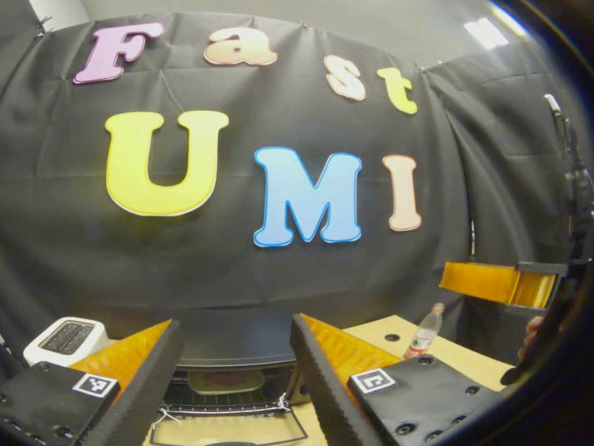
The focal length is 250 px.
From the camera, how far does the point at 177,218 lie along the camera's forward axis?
0.562 meters

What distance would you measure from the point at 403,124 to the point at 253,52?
2.220ft

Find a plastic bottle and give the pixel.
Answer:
(424, 331)

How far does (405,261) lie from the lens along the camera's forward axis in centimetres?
89.6

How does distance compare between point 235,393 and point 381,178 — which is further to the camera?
point 381,178

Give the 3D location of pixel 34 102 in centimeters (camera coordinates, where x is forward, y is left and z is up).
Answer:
(33.4, 78.9, 44.5)

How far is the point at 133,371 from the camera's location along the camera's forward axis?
0.069m

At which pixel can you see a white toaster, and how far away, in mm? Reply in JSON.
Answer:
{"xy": [67, 337], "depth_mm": 280}

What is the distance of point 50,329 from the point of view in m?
0.271

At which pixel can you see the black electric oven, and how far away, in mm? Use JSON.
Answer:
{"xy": [230, 348], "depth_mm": 370}

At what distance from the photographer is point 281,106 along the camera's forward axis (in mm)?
675

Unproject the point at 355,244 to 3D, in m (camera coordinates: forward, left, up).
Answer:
(0.791, -0.194, -0.078)

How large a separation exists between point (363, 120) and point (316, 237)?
509 millimetres

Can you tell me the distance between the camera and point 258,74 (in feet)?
2.115

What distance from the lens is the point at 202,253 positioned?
1.953 feet

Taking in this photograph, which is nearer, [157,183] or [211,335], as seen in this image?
[211,335]

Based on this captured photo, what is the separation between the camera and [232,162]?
24.33 inches

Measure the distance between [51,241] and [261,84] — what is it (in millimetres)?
827

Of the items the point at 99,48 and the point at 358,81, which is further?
the point at 358,81

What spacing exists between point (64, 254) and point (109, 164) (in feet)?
1.019
